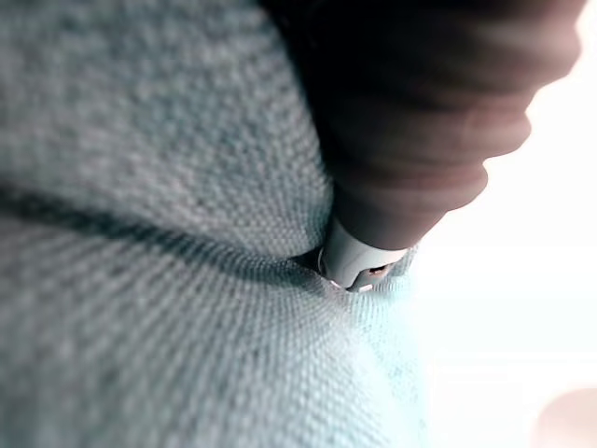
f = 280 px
Kindly provide the distance between the spot at pixel [378, 194] and the spot at pixel [72, 321]. Use centimetres. Answer in a sentence.
Going straight from the spot at pixel [378, 194] to the spot at pixel [72, 321] covers 7.0 centimetres.
Let me check the distance from the spot at pixel [301, 89] to the spot at pixel [470, 191]. Use centimetres. Answer in a sentence.
In the real scene, the spot at pixel [301, 89] and the spot at pixel [470, 191] are separated by 5.1 centimetres, point to point.
Give me the range from the camera to the spot at pixel [288, 430]. Use centimetres. Answer in a sentence.
The camera sees the spot at pixel [288, 430] at a depth of 6.7 centimetres.
What's the depth to the spot at pixel [470, 191]? Use centimetres. Answer in a sentence.
The image puts the spot at pixel [470, 191] at a depth of 7.4 centimetres.
How far back from the lens is the spot at pixel [426, 70]? Use centimetres. Answer in a sentence.
The distance from the camera to the spot at pixel [426, 70] comes out to 5.5 centimetres.
